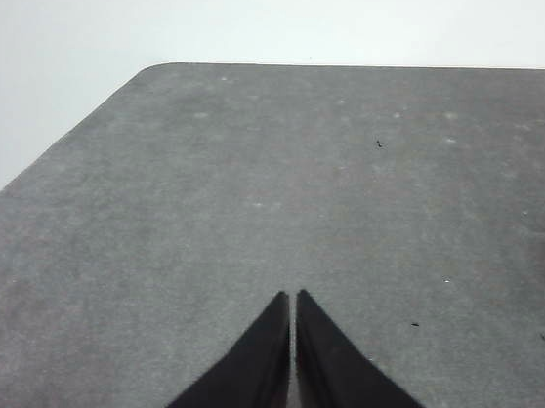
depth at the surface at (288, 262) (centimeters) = 31.3
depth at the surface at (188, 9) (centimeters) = 65.6
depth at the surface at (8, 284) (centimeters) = 30.3
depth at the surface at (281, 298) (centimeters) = 11.5
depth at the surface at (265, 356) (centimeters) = 8.7
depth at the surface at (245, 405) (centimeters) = 7.3
